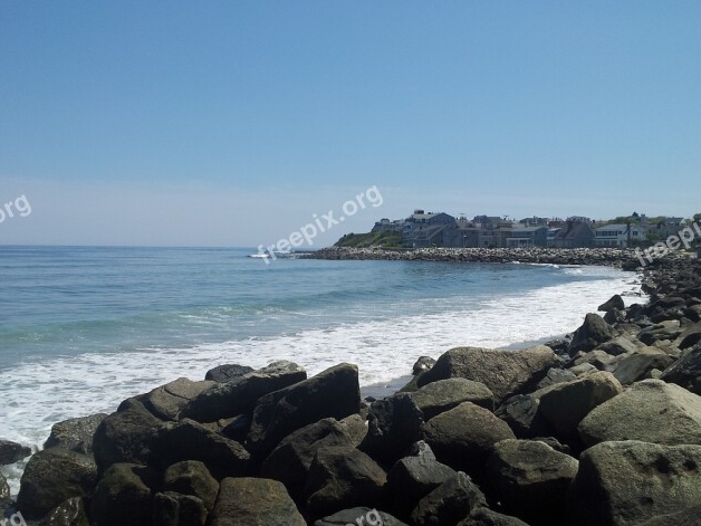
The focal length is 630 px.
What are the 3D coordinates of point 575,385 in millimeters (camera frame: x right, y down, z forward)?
(2088, 1142, 5836)

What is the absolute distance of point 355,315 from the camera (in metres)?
22.6

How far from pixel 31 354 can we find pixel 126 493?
33.6ft

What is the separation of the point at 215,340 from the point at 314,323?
14.3ft

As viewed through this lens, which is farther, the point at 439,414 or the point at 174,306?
the point at 174,306

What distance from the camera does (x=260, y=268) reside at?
66681 millimetres

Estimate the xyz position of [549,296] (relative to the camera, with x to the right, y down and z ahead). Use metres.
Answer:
(9.94, 1.68, 31.35)

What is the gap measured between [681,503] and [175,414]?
18.4 feet

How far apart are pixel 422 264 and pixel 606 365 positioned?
70.1 m

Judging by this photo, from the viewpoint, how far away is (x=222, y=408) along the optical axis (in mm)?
7098

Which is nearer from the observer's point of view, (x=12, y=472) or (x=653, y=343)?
(x=12, y=472)

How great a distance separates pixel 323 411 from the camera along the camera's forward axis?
21.5 ft

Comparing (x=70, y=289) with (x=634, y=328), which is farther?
(x=70, y=289)

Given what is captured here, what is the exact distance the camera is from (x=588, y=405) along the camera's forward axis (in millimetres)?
5715

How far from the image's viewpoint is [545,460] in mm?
4772

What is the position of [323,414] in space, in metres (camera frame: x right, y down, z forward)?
(-0.29, 1.58, 6.53)

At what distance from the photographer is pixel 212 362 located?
13.5m

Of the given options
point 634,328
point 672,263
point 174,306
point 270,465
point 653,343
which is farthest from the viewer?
point 672,263

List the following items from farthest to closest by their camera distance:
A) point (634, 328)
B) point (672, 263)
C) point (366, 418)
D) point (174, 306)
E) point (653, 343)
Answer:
1. point (672, 263)
2. point (174, 306)
3. point (634, 328)
4. point (653, 343)
5. point (366, 418)

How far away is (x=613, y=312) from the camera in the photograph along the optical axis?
2076 cm

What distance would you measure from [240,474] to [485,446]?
2364 millimetres

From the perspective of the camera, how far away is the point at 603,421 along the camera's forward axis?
17.0ft

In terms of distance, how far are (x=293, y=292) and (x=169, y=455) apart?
27599 mm
